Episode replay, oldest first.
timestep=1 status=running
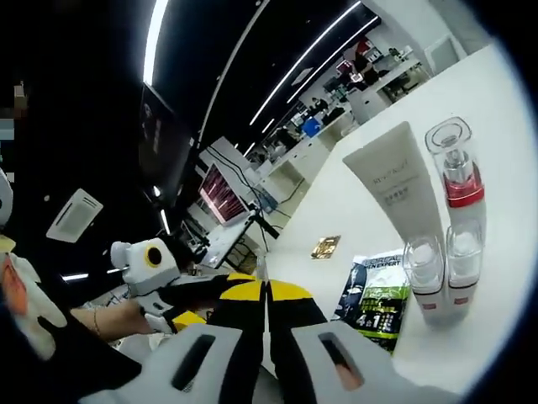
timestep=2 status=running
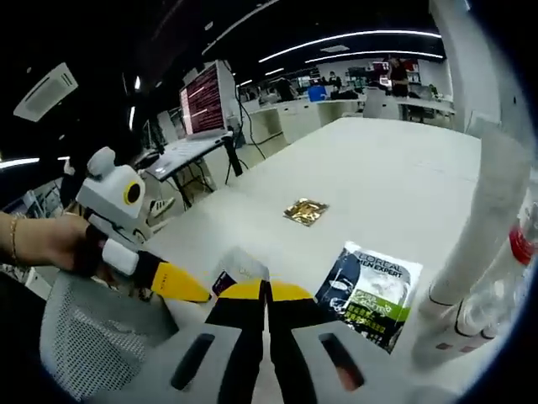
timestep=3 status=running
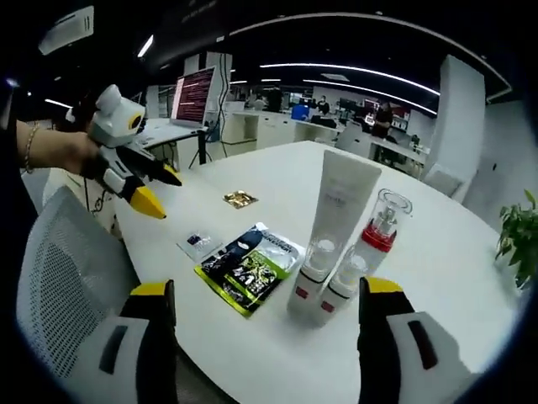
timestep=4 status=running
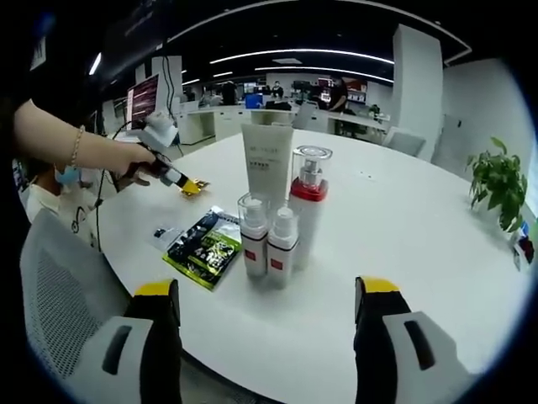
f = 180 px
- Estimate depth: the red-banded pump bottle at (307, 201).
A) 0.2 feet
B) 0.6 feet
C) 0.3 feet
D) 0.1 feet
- B
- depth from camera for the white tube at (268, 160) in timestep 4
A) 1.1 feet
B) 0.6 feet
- B
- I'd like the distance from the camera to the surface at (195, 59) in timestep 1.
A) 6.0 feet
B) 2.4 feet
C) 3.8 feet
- A
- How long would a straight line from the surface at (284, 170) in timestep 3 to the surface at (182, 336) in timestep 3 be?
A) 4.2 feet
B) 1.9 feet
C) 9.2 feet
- B
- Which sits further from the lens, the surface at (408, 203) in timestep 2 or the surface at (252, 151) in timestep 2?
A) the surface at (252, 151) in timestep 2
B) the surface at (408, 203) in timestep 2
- A
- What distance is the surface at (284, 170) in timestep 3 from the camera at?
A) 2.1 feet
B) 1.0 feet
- A
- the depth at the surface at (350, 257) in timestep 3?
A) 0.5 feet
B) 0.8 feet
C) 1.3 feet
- A
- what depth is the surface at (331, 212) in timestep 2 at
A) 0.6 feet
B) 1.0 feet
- B
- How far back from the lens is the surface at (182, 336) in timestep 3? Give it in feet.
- 0.5 feet
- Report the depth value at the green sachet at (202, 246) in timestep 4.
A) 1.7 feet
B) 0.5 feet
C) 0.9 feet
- C
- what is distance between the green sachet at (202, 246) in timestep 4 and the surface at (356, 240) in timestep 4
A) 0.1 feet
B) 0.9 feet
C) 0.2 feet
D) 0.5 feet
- B
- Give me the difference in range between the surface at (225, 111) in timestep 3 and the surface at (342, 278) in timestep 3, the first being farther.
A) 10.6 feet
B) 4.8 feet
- A
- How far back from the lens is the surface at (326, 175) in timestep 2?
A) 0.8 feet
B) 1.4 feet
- B
